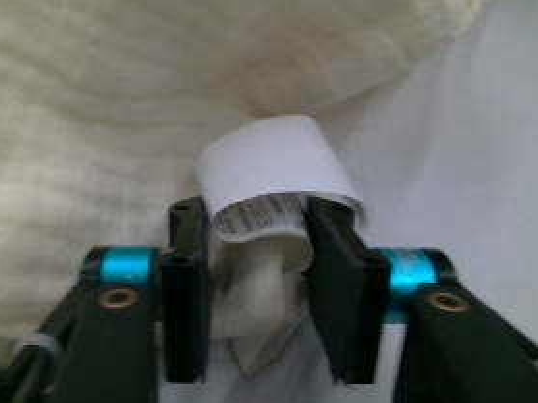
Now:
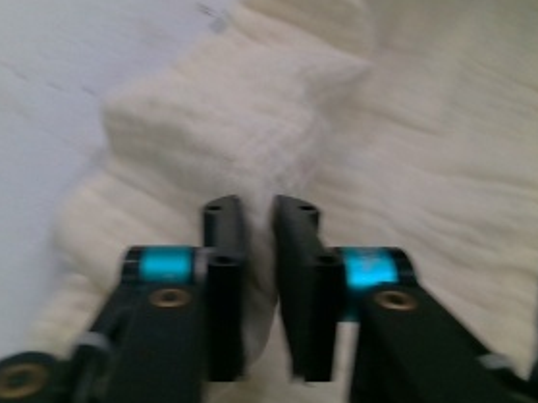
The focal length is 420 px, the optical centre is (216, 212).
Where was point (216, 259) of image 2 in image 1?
on the gripper
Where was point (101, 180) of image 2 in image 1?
hidden
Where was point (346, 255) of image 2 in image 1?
on the gripper
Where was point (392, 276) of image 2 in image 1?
on the gripper
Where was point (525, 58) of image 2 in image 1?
out of view
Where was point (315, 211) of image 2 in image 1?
on the gripper
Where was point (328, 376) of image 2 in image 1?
on the gripper
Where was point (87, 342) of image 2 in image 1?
on the gripper
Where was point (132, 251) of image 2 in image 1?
on the gripper
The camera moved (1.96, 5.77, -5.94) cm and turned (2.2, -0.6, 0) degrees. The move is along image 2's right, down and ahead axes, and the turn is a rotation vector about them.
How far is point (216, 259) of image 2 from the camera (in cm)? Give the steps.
In image 1: it moves with the camera, so can't triangulate
Estimated depth ≈ 7.9 cm
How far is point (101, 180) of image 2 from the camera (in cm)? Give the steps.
In image 1: hidden, so can't triangulate
Estimated depth ≈ 14.6 cm
